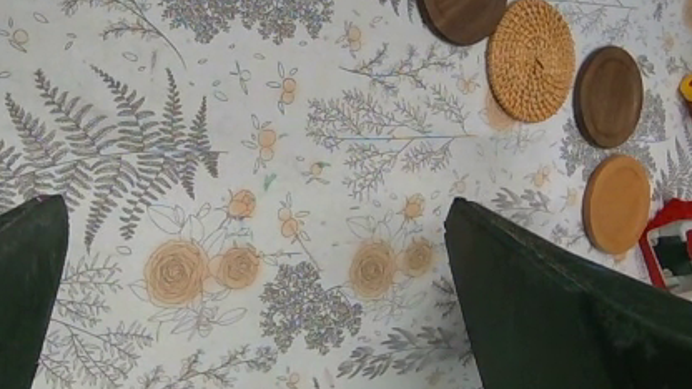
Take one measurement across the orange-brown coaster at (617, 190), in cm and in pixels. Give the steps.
Real size ≈ 9.0 cm
Edges: (617, 155), (617, 253)
Size in pixels = 253 - 155 = 98 px
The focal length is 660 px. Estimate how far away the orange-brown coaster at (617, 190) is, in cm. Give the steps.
Distance from the camera = focal length · real size / size in pixels = 660 · 9.0 / 98 = 60.6 cm
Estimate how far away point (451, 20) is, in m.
0.47
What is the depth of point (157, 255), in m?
0.38
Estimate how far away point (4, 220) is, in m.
0.12
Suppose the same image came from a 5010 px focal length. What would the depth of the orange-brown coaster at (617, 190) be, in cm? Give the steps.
Distance from the camera = focal length · real size / size in pixels = 5010 · 9.0 / 98 = 460.1 cm
